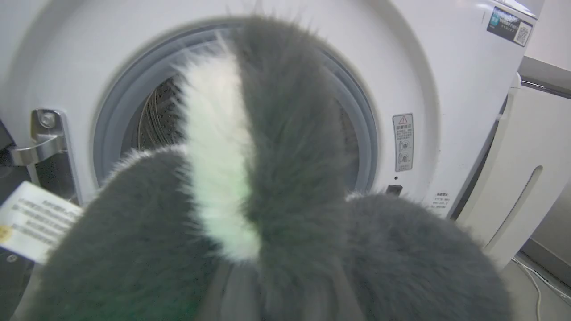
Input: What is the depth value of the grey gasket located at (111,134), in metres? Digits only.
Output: 0.224
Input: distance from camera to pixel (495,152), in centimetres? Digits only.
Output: 50.9
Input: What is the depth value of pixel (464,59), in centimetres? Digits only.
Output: 23.0
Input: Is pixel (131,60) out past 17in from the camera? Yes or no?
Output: no
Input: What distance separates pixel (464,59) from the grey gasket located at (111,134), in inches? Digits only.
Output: 15.3
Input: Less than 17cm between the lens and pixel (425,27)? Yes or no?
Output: no
